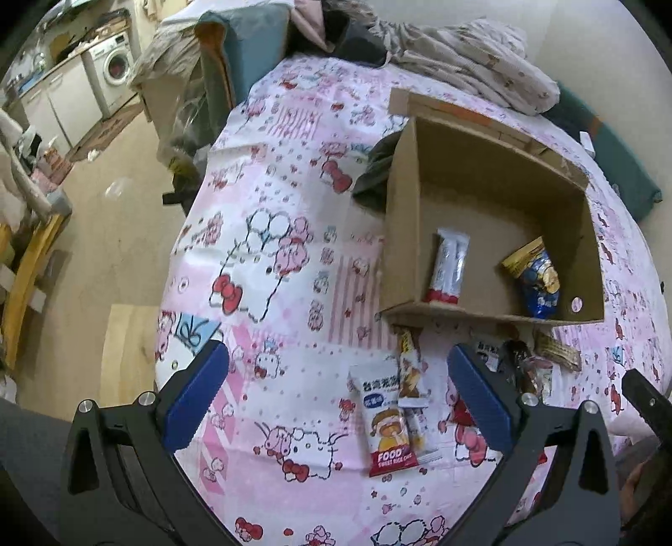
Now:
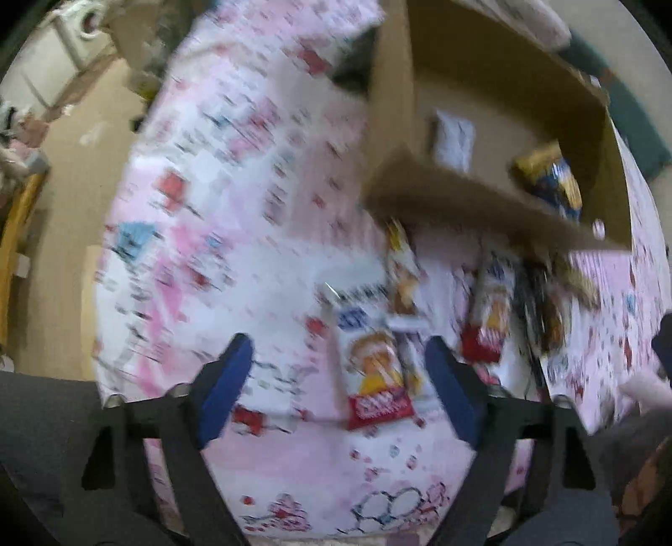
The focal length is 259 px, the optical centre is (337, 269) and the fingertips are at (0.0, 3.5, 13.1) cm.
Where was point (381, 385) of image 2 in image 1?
[394, 444]
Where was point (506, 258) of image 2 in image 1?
[491, 346]
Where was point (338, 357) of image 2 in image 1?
[364, 426]
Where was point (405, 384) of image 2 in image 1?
[411, 443]
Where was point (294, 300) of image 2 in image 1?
[331, 388]
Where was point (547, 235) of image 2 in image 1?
[525, 325]
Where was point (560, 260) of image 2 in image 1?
[542, 337]
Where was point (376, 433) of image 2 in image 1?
[390, 478]
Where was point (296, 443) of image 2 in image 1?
[330, 487]
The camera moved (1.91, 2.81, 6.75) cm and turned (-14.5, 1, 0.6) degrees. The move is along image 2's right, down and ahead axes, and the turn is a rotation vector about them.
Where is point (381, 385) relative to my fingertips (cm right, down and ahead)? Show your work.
Same point in image 1: (394, 444)
Lens distortion: too large to triangulate
Estimated depth ~ 14.1 cm
Right of the camera ~ 2.6 cm
Down from the camera ~ 6.9 cm
Offset = (right, down, depth) - fingertips = (2.6, 6.9, 14.1) - (0.0, 3.5, 13.1) = (2.6, 3.4, 1.0) cm
Between the fingers? no
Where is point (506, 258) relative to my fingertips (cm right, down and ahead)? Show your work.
Same point in image 1: (491, 346)
Lens distortion: too large to triangulate
Estimated depth ~ 19.1 cm
Right of the camera ~ 14.6 cm
Down from the camera ~ -0.9 cm
Offset = (right, down, depth) - fingertips = (14.6, -0.9, 19.1) - (0.0, 3.5, 13.1) = (14.6, -4.4, 6.0) cm
Between the fingers? no
